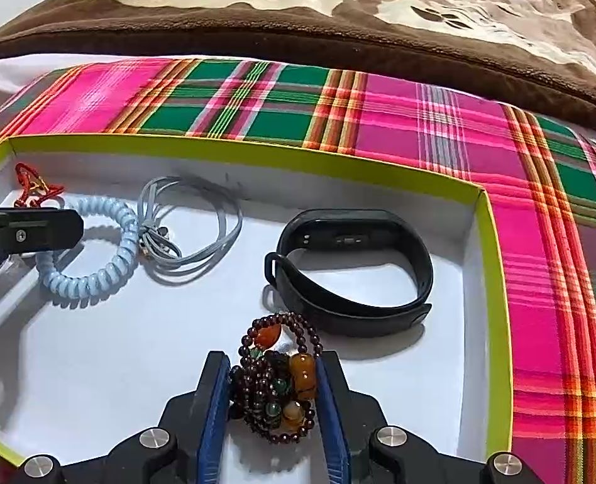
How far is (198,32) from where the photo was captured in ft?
1.385

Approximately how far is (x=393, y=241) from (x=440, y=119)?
133 mm

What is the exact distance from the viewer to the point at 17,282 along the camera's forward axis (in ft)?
0.508

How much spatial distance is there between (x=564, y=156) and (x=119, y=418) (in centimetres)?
30.9

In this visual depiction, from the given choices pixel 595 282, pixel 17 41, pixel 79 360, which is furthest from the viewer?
pixel 17 41

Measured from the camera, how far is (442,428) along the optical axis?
0.120 metres

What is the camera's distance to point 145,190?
0.186 m

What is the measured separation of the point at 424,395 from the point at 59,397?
0.139 m

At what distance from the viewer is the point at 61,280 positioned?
0.491ft

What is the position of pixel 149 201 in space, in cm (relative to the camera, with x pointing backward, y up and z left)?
(-18.0, 2.1, 7.2)

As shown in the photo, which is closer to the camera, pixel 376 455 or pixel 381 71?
pixel 376 455

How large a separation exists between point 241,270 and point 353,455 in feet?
0.342

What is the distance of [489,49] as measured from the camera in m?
0.487

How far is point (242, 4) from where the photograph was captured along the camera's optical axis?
1.975ft

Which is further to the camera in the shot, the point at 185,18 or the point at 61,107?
the point at 185,18

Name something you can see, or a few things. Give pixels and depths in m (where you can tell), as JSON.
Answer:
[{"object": "plaid cloth", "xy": [586, 286], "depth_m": 0.159}, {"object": "black wristband", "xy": [354, 273], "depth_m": 0.163}, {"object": "dark beaded bracelet", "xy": [278, 386]}, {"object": "grey cord", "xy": [190, 229]}, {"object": "red cord bracelet", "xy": [36, 182]}, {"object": "light-blue coil bracelet", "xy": [97, 279]}]

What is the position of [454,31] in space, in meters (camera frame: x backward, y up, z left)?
(-0.610, 0.398, -0.300)

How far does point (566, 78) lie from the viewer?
346 mm
